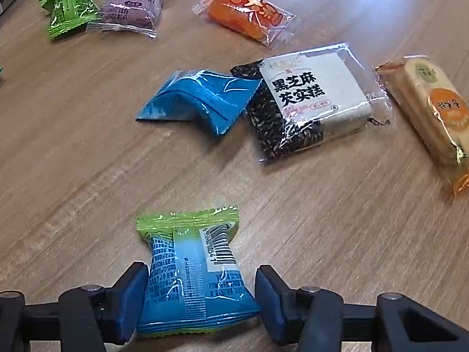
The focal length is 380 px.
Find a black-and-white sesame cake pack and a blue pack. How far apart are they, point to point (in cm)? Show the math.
Black-and-white sesame cake pack: at (307, 100), depth ≈ 20.1 cm
Blue pack: at (201, 95), depth ≈ 20.0 cm
Offset in the image plane ≈ 5.9 cm
Depth offset = 20.1 - 20.0 = 0.1 cm
Total distance = sqrt(offset in the image plane^2 + depth offset^2) = sqrt(5.9^2 + 0.1^2) = 5.9 cm
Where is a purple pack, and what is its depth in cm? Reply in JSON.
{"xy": [131, 5], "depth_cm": 25.8}
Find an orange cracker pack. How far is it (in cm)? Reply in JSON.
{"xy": [438, 110], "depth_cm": 19.0}
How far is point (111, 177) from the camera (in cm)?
20.6
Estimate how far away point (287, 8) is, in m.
0.284
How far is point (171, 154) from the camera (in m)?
0.212
